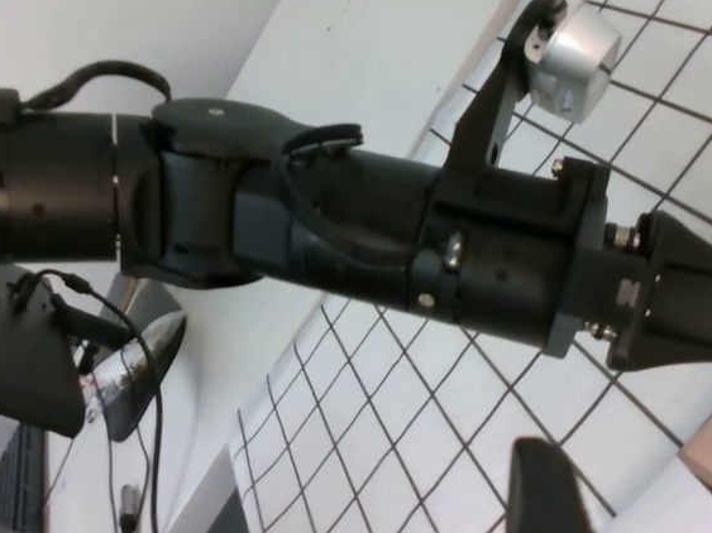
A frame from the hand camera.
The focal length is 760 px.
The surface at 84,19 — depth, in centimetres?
111.4 centimetres
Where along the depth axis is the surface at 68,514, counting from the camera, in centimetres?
92.8 centimetres
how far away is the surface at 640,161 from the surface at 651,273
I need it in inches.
7.0 inches
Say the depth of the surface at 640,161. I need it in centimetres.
39.0 centimetres
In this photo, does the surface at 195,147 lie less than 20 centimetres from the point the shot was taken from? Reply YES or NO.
NO
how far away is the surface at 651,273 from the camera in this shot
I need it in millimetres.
231 millimetres
